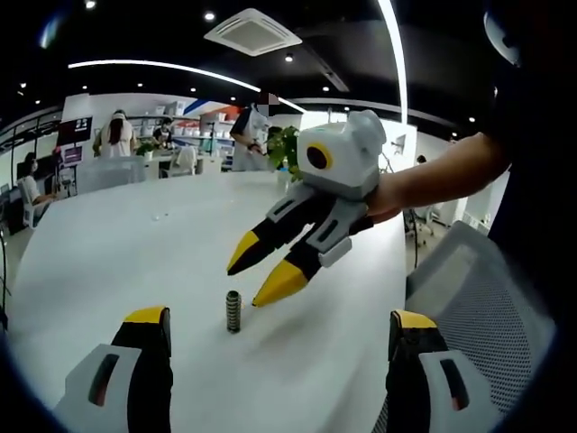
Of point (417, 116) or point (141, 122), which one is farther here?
point (417, 116)

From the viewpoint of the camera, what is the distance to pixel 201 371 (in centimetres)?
13.1

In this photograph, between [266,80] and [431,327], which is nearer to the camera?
[431,327]

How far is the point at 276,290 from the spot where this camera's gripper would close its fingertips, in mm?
35

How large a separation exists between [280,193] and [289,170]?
120mm

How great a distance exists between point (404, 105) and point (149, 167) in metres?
4.961

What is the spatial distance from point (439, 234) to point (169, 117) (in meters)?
6.702

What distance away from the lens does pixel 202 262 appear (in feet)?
1.001

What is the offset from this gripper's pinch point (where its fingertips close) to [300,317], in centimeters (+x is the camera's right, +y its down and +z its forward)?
(1.7, 6.3, 11.0)

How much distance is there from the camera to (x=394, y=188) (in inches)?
7.66

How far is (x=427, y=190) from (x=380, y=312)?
7.30 inches

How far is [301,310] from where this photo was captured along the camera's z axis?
237 millimetres

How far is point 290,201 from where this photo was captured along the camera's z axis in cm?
20.8

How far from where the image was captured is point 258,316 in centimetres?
21.8

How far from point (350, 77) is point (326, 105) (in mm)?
1668

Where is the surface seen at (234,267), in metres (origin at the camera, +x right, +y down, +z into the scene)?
(-0.049, 0.043, 0.180)

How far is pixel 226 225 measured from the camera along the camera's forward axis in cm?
45.9

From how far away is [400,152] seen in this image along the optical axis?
3.136 m

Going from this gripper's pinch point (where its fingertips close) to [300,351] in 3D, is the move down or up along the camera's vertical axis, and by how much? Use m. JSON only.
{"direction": "down", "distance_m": 0.082}

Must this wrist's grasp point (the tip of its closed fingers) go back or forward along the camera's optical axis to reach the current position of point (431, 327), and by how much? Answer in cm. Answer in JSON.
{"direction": "back", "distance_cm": 4.8}

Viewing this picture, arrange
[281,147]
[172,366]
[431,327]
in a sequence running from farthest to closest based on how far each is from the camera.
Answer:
[281,147] > [172,366] > [431,327]

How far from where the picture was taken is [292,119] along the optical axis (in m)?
5.311

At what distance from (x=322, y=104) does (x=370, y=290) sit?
5.949 metres

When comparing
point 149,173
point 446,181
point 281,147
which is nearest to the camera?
point 446,181

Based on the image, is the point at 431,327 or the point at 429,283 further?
the point at 429,283

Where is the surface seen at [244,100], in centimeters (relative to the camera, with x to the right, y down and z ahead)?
(-117.0, -357.3, 466.0)

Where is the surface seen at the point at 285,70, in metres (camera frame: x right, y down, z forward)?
(0.010, -3.532, 3.395)
